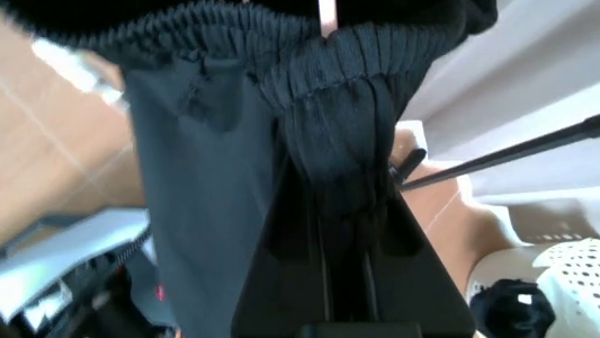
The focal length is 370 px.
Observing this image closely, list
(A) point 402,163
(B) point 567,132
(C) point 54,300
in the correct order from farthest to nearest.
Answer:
1. (A) point 402,163
2. (C) point 54,300
3. (B) point 567,132

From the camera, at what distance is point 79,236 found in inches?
30.63

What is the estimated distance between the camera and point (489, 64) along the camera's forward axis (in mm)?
778

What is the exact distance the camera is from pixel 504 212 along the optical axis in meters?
1.174

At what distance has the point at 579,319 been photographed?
1.094 meters

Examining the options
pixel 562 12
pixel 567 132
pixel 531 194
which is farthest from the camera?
pixel 531 194

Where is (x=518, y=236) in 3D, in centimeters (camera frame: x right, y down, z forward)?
(69.7, 21.3, 114.7)

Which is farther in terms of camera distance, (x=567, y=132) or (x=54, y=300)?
(x=54, y=300)

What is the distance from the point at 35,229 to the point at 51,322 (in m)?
0.202

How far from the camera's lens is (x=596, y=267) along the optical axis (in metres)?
0.994

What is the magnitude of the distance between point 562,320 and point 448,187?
1.729ft

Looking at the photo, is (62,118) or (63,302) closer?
(63,302)

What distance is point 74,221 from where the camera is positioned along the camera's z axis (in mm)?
804

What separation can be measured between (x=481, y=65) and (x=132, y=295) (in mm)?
917

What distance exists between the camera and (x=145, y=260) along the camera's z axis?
2.618ft

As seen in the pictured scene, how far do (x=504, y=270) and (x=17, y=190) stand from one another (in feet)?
4.419

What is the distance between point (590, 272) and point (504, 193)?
33.3cm

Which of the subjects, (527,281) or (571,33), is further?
(527,281)

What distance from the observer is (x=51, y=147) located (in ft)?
3.383

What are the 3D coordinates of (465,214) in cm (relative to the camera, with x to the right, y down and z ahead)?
(54.6, 14.9, 118.8)

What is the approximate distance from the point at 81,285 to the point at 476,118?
0.991 meters

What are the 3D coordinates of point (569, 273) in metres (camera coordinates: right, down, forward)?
(0.820, 0.317, 1.093)

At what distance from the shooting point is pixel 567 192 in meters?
0.819
